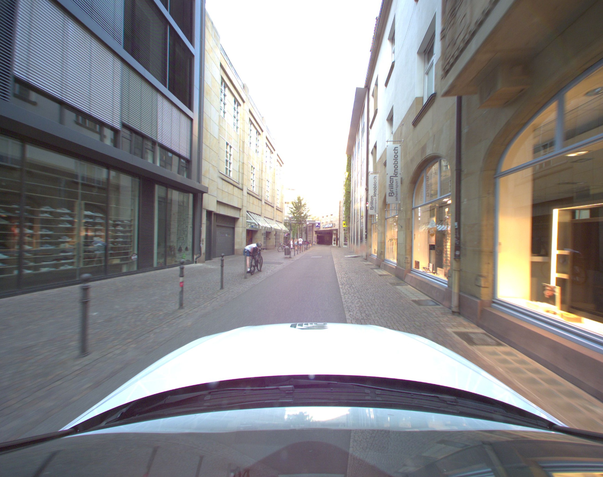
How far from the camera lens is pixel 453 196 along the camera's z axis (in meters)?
4.48

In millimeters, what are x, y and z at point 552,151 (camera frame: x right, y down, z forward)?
(3060, -1053, 2798)

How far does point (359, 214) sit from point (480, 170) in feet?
52.4

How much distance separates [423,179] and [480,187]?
4145 millimetres

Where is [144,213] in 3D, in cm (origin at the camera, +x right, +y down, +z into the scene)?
(-646, -94, 901)

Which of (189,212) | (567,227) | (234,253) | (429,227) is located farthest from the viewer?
(234,253)

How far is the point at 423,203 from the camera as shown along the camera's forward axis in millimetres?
6777

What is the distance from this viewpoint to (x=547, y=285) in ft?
11.5

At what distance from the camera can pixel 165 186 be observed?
10.7m

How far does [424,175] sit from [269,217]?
22.1 m

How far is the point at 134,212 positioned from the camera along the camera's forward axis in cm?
875

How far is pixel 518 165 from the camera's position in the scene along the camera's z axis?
3303 millimetres

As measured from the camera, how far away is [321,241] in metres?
63.3

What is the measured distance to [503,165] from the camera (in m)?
3.91

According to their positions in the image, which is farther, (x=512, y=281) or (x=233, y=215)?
(x=233, y=215)

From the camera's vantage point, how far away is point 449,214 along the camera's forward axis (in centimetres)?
478

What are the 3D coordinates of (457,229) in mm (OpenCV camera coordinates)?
(2993, -145, 4463)

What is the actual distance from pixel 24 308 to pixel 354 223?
76.0 ft

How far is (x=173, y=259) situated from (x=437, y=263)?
35.9 feet

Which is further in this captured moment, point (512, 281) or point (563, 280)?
point (512, 281)

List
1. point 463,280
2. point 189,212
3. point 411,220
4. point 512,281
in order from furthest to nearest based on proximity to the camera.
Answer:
point 189,212 → point 411,220 → point 463,280 → point 512,281

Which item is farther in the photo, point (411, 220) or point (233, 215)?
point (233, 215)

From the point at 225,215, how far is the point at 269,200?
10.9 m
